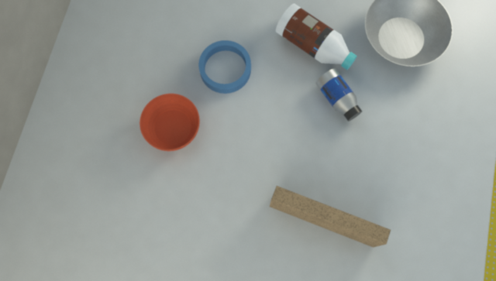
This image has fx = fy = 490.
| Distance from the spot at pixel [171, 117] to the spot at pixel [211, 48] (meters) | 0.145 m |
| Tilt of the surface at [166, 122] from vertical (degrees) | 90° |
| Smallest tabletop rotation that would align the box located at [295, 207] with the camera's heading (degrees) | 67° |
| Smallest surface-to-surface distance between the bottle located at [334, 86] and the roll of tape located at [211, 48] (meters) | 0.118 m |
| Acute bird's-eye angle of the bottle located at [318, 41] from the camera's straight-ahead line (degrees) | 51° |
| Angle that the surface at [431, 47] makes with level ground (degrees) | 47° |
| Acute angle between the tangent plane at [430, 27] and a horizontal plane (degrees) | 46° |
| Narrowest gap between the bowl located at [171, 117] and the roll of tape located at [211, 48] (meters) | 0.049 m |
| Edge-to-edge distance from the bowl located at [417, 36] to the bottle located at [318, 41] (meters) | 0.031 m |
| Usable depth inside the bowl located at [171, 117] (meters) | 0.034 m |
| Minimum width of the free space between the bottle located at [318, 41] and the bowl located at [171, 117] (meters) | 0.204 m |
